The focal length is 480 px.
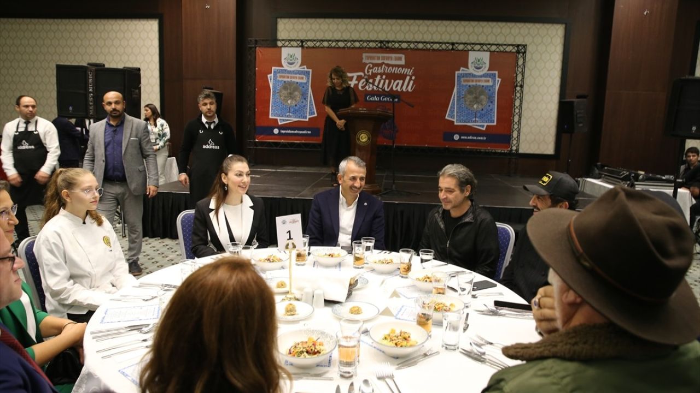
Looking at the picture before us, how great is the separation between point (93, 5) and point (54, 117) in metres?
2.26

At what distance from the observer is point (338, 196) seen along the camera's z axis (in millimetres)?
3527

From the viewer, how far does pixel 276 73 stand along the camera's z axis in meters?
8.04

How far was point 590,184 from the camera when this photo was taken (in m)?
6.89

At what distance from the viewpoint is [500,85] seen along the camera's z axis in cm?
790

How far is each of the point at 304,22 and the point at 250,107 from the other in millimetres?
1761

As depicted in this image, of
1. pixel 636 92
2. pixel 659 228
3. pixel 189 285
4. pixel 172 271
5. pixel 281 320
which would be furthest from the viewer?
pixel 636 92

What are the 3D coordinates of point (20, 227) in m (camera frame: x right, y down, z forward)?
(-3.53, 0.34, 5.12)

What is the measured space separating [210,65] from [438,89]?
12.8 feet

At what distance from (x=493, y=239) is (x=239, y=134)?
6483 millimetres

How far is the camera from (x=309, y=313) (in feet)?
6.11

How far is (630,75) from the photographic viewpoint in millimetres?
7633

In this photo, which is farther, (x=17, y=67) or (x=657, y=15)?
(x=17, y=67)

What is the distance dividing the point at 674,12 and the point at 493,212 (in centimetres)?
520

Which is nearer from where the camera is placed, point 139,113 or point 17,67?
point 139,113

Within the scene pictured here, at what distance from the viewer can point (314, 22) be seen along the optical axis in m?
8.29

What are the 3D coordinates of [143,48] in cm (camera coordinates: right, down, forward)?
(-378, -271, 871)

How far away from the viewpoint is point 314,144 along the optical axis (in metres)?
8.31

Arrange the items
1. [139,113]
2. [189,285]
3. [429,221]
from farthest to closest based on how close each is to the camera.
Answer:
[139,113]
[429,221]
[189,285]

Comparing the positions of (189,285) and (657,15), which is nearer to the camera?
(189,285)

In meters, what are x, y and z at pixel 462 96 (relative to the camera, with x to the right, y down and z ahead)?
(1.88, -1.68, 7.98)

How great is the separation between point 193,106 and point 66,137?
236 cm

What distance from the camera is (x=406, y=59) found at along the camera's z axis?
8023mm
